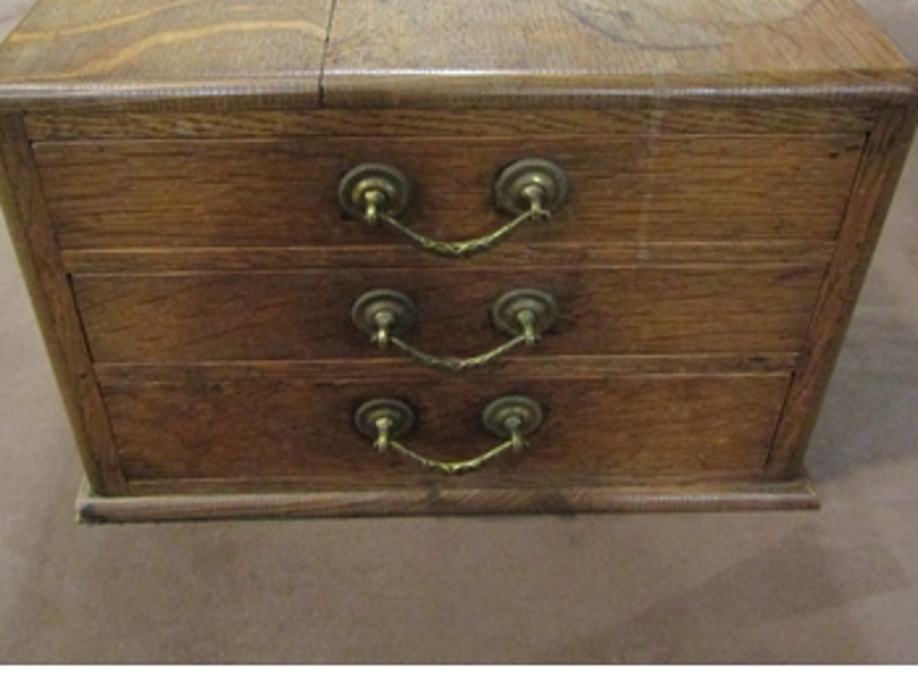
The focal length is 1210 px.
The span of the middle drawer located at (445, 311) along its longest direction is 31.9 cm.
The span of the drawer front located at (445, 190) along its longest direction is 32.3 cm.
